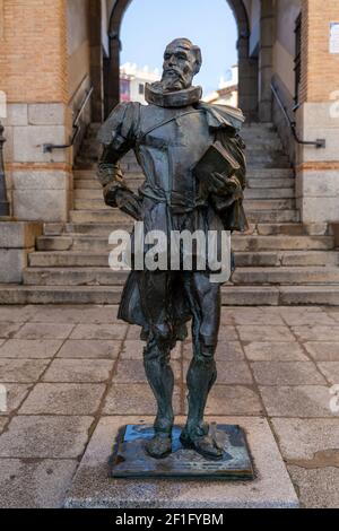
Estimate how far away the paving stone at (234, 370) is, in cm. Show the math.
Opposite edges: (217, 372), (251, 373)
True size ≈ 27.6 cm
Size in the image = √((251 − 217)² + (373 − 372)²) = 34 px
Focal length ≈ 560 px
Depth = focal length × true size / size in the image = 560 × 27.6 / 34 = 454.6 cm
